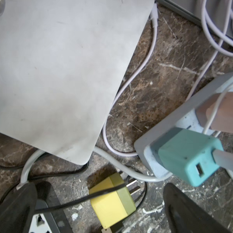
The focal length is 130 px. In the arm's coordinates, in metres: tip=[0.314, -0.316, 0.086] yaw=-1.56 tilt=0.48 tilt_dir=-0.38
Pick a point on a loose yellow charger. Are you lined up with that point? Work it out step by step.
Loose yellow charger: pixel (112, 203)
Spot straight below the gripper: (88, 162)
Error right in the picture ≈ 0.027 m
Error up in the picture ≈ -0.044 m
Picture right, in the arm's axes = (cos(yaw), sin(yaw)) = (cos(-1.56), sin(-1.56)) = (0.011, -1.000)
Picture up, in the arm's axes = (-sin(yaw), cos(yaw)) = (1.000, 0.011)
Move = error right × picture right + error up × picture up = 0.027 × (0.011, -1.000) + (-0.044) × (1.000, 0.011) = (-0.044, -0.027) m
New position = tip + move = (0.314, -0.316) + (-0.044, -0.027) = (0.270, -0.343) m
Length of the move = √((-0.044)² + (-0.027)²) = 0.052 m
Lined up (within 0.02 m)? 0.052 ≥ 0.02, so no
